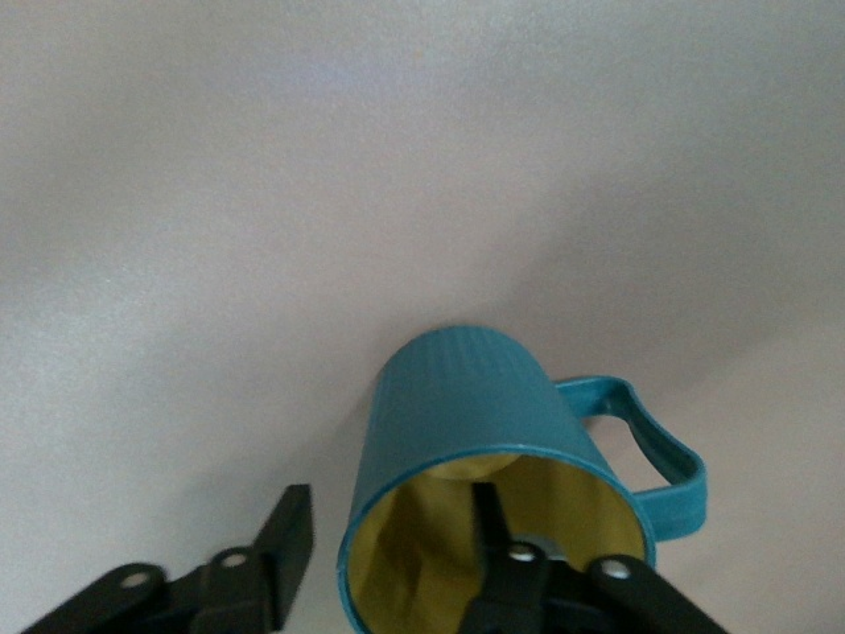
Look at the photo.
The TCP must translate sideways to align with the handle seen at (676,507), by 8 cm to the right.
